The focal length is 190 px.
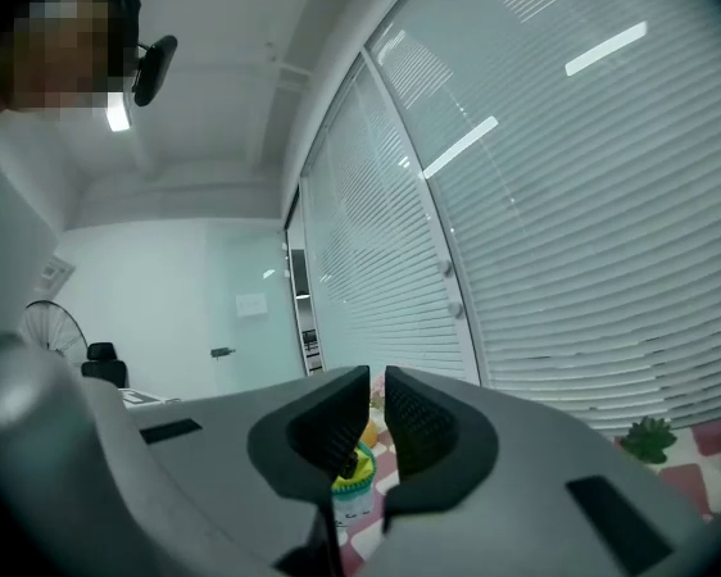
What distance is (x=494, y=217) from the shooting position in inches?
12.64

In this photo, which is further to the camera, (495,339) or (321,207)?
(321,207)

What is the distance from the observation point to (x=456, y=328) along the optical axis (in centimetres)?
39.6

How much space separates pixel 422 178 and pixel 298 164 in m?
1.468

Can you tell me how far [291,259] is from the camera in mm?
2210

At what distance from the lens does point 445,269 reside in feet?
1.303

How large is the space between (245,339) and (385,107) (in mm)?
2103

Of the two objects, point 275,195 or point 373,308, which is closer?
point 373,308

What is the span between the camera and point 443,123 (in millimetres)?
370

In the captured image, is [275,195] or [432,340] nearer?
[432,340]

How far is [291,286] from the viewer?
2137 millimetres

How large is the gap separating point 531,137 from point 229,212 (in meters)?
2.675

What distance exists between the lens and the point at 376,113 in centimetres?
58.2

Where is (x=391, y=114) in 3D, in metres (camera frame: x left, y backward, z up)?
(-0.093, -0.496, 0.577)

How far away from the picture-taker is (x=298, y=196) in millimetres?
1724

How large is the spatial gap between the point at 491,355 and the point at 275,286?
2.093 metres

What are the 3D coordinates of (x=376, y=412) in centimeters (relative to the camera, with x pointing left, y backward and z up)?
(-4.3, -54.5, -38.2)
